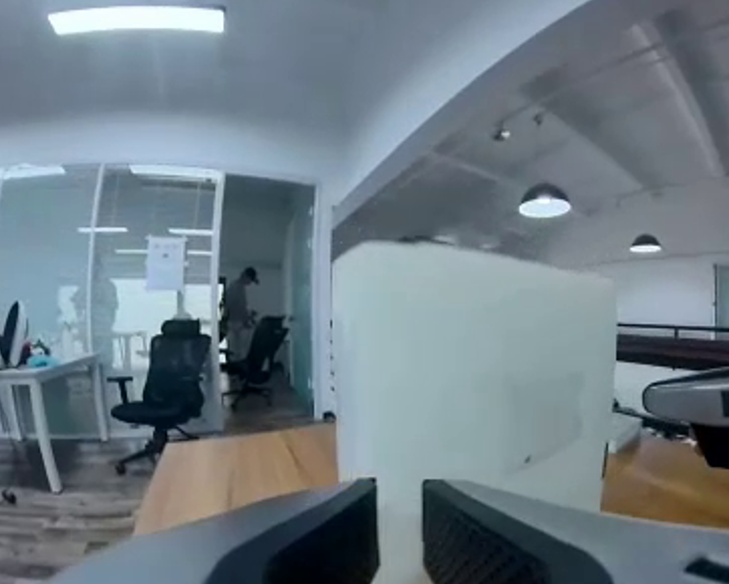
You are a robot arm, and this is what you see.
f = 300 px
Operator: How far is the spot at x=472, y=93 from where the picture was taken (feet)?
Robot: 4.4 ft
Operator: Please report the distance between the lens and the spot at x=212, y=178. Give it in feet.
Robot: 8.6 ft
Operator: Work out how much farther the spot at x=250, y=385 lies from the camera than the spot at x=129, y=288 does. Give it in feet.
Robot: 4.2 ft
